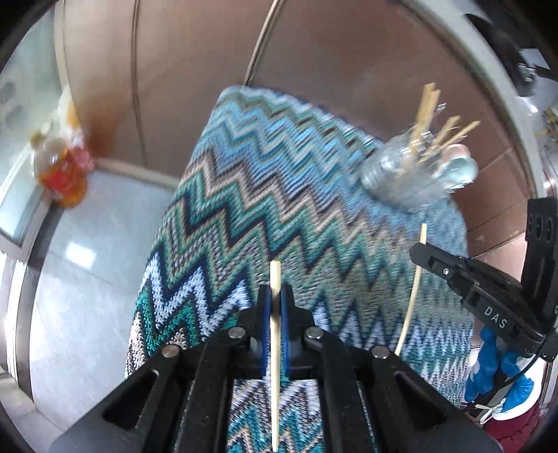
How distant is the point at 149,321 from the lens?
15.0 cm

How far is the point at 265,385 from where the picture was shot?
0.529 ft

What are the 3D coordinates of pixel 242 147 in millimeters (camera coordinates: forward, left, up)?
(243, 41, 106)

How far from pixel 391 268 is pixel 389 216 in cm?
8.2

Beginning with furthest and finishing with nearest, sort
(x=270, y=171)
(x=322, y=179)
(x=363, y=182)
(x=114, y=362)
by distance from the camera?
(x=114, y=362) → (x=363, y=182) → (x=322, y=179) → (x=270, y=171)

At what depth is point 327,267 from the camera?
8.95 inches

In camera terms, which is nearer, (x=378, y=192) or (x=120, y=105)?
(x=378, y=192)

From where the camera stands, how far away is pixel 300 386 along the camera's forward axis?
0.170m

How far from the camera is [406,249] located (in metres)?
0.284

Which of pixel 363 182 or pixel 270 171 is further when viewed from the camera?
pixel 363 182

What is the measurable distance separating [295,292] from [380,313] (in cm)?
11.9

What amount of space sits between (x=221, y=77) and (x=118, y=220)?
571mm

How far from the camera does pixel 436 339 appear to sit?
0.810ft

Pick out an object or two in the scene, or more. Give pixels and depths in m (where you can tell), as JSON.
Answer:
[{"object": "cloth", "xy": [264, 194], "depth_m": 0.233}, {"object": "chopstick", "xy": [275, 365]}]

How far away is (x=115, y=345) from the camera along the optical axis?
1.489ft

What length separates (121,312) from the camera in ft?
1.639

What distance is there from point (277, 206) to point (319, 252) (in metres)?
0.068

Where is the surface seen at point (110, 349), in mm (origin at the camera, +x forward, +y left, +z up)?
(440, 511, -356)
